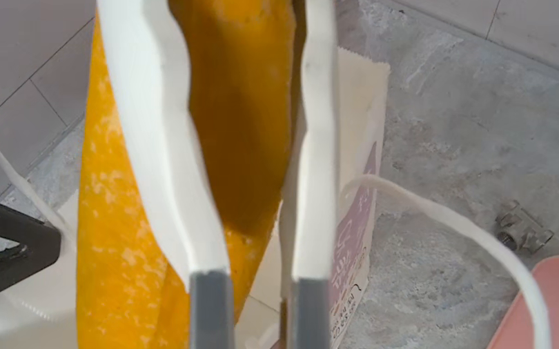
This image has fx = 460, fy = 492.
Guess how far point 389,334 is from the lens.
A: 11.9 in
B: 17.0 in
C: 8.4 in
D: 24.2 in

B

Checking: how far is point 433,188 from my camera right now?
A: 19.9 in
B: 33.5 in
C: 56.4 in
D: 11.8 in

A

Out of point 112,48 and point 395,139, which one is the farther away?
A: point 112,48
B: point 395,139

B

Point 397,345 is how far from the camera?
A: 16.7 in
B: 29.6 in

A

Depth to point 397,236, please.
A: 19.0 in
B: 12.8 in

A

